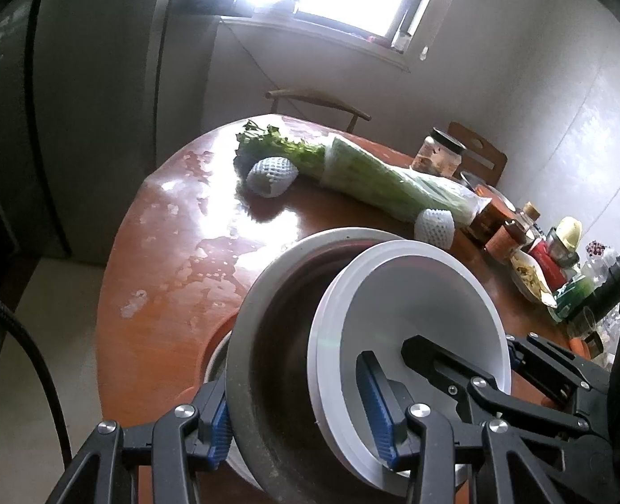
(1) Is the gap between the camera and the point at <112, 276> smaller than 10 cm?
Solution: No
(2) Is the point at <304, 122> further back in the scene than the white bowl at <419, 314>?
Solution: Yes
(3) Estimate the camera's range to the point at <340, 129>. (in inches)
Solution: 49.8 in
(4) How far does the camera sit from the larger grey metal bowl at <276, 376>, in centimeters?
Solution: 10.4 cm
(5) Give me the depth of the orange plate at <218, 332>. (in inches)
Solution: 6.8 in
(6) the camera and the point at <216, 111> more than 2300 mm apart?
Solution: No
